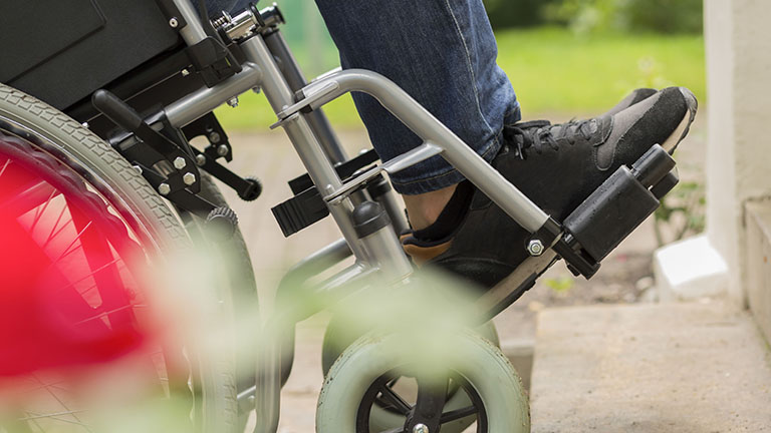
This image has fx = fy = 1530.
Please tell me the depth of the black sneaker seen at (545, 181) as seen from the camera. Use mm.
1409
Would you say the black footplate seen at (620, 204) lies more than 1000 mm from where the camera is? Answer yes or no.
yes
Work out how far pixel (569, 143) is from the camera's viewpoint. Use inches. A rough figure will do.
56
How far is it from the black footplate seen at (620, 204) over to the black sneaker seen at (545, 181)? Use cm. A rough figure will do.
8
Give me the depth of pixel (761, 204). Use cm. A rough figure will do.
185
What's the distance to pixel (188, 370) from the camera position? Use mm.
1311
